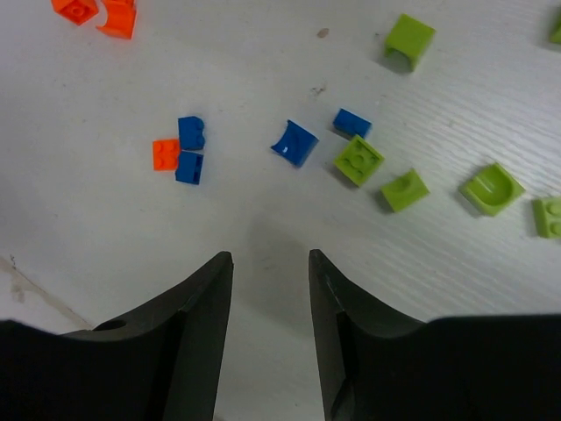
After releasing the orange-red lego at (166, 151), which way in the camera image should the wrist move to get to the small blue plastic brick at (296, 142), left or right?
right
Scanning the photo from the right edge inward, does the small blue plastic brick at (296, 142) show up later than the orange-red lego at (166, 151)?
no
